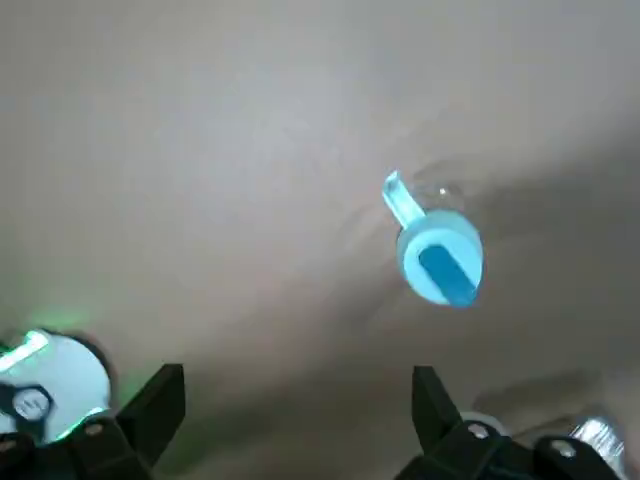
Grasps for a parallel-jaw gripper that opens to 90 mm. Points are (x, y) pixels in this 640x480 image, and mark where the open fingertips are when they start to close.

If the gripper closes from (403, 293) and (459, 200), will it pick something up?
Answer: Yes

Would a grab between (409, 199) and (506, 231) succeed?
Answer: No

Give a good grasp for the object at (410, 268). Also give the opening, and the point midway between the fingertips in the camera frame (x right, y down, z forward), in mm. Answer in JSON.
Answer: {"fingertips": [[404, 288], [448, 203]], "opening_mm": 77, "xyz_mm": [83, 2, 310]}

